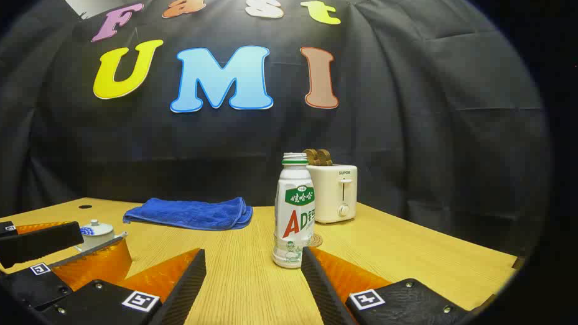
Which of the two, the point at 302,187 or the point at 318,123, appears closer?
the point at 302,187

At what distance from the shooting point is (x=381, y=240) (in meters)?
0.373

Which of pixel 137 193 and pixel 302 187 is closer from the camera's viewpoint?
pixel 302 187

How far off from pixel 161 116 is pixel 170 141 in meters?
0.111

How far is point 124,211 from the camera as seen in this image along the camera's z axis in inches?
18.07

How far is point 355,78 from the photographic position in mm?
783

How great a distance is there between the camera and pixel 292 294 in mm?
209

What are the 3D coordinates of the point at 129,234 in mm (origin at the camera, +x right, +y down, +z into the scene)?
(-354, 191, 314)

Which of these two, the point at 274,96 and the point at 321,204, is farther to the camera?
the point at 274,96

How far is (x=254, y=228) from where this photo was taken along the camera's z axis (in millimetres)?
464

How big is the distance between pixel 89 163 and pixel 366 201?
3.786ft

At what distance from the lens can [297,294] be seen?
0.208m

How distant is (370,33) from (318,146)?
0.783 meters

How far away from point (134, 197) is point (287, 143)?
2.056 feet

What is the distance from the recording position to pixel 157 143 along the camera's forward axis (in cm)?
57.4

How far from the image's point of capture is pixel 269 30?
67.8cm

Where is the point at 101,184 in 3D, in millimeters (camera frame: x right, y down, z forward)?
(-733, 97, 515)

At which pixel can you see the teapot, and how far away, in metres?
(94,230), 0.176 metres
